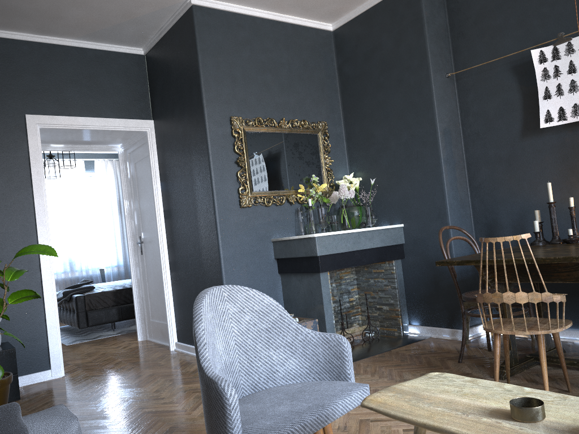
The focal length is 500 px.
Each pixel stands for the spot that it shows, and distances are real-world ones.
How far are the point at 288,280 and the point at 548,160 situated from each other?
220 centimetres

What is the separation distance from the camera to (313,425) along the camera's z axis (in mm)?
1546

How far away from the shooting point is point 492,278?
116 inches

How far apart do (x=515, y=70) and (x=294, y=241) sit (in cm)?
213

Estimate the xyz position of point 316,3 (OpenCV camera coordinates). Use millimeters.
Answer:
(237, -1962, 4431)

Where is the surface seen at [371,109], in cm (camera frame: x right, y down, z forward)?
(76, -106, 461)

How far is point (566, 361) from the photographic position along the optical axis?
2942mm

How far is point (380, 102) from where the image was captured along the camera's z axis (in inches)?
178

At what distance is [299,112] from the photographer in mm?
4633

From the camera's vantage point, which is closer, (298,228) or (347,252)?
(347,252)

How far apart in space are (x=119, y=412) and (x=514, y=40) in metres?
3.82

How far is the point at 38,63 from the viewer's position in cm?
444

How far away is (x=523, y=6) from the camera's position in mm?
3700

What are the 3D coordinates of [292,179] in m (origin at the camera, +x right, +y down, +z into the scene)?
(0.02, -0.40, 4.49)

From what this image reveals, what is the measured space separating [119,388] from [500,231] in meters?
3.17

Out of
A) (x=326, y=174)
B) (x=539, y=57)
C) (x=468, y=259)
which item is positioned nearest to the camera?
(x=468, y=259)

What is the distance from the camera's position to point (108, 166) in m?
9.21

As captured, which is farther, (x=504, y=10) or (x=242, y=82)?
(x=242, y=82)

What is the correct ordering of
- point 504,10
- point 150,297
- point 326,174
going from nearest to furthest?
point 504,10
point 326,174
point 150,297

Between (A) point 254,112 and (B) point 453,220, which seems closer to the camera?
(B) point 453,220

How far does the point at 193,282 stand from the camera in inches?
177

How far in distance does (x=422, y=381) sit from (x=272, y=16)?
398 cm

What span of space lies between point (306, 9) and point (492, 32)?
1.63m
